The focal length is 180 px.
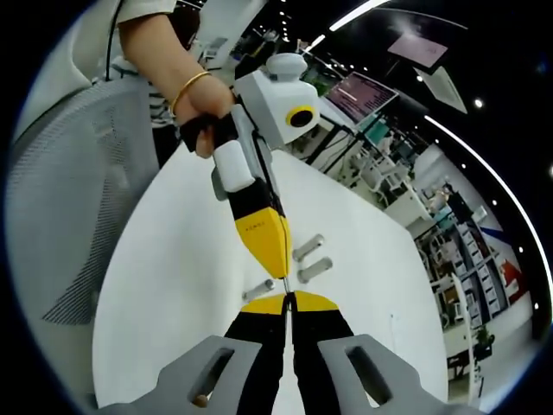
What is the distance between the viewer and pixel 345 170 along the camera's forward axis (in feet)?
7.620

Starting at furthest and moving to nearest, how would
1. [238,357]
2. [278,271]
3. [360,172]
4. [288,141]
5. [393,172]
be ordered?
[393,172], [360,172], [288,141], [278,271], [238,357]

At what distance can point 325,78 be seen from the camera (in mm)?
4247

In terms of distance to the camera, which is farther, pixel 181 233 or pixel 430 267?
pixel 430 267

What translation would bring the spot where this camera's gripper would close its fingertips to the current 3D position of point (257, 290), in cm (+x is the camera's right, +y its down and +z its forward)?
(-3.7, 3.0, 7.4)

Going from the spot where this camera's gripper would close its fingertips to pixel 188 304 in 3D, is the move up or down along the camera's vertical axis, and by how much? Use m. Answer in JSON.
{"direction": "down", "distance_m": 0.050}

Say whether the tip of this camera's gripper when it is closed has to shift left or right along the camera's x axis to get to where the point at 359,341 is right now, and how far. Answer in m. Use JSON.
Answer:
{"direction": "right", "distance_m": 0.024}

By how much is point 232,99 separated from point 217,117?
1.9 cm

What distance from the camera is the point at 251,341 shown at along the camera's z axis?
0.057 m

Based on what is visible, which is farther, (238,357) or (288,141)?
(288,141)

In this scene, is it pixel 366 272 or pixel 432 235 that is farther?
pixel 432 235

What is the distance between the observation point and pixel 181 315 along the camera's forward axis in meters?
0.163

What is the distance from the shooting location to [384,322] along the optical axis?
34.3 cm

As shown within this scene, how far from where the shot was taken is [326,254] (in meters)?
0.377

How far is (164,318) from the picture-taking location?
0.148m

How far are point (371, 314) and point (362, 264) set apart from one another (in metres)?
0.135

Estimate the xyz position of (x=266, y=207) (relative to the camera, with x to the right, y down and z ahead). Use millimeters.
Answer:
(-12, -3, 114)

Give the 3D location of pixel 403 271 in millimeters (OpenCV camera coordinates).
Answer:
(457, 232, 570)

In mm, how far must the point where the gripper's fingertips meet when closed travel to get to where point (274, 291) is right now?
146

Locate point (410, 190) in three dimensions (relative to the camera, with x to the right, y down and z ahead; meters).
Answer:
(2.424, -0.402, 2.918)

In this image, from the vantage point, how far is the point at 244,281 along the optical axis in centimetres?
24.1

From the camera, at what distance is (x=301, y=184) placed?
0.498 m

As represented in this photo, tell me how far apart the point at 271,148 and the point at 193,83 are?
0.111 metres

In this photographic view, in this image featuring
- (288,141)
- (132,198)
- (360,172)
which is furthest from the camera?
(360,172)

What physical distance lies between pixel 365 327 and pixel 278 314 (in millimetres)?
344

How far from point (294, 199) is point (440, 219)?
401.5cm

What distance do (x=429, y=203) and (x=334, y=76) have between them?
14.282 feet
